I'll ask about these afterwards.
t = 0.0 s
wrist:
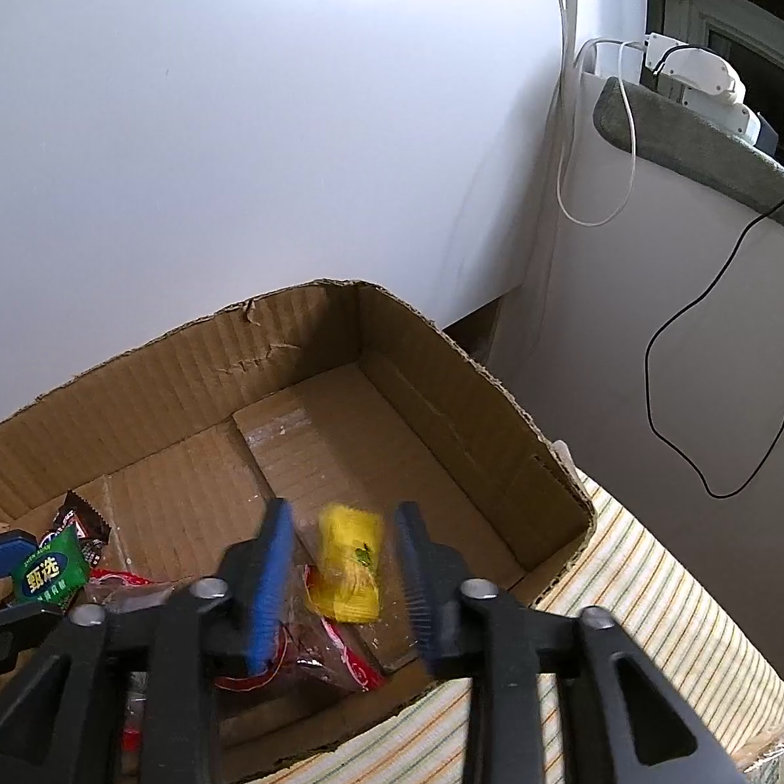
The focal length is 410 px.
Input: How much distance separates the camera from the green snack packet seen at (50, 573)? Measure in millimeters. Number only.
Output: 97
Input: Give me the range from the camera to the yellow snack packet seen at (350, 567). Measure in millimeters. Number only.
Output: 143
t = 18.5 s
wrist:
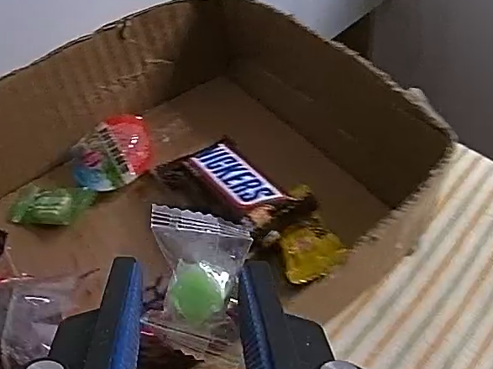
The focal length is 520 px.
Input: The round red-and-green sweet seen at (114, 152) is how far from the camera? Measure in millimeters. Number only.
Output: 253
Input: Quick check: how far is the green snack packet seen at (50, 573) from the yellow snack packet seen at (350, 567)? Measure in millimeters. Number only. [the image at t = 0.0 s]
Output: 107
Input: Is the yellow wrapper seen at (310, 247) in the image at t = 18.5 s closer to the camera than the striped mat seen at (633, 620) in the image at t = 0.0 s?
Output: no
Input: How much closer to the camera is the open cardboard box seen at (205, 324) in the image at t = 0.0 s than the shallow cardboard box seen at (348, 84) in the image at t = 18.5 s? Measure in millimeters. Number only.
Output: 42
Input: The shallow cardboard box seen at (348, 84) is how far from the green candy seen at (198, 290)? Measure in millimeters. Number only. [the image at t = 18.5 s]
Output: 134
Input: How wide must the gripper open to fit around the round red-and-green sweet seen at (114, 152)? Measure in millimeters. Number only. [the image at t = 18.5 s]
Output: 42
